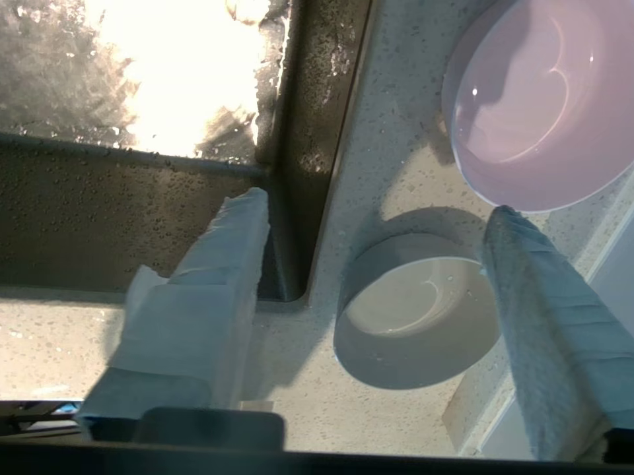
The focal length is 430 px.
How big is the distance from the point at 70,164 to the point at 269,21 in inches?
9.48

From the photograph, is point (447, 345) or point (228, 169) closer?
point (447, 345)

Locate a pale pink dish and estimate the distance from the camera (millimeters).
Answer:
[563, 99], 249 millimeters

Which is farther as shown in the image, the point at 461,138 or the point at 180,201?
the point at 180,201

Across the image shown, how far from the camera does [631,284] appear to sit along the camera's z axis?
263mm

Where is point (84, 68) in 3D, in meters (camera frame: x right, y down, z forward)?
(-0.224, -0.163, 0.418)

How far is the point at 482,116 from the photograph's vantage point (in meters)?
0.250

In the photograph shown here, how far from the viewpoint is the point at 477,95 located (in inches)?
9.58

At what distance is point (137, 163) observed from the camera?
0.454m

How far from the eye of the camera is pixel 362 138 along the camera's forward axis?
0.822ft

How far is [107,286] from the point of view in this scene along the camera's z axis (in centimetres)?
31.5

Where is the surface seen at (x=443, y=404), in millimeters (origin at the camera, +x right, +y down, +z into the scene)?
(123, 161, 404)

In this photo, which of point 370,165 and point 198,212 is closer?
point 370,165

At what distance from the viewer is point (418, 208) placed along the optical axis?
11.03 inches

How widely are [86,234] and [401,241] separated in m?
0.258

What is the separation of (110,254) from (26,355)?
0.089 metres

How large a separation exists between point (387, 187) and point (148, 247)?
209 mm

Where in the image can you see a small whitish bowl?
[417, 316]

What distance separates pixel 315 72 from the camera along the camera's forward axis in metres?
0.341
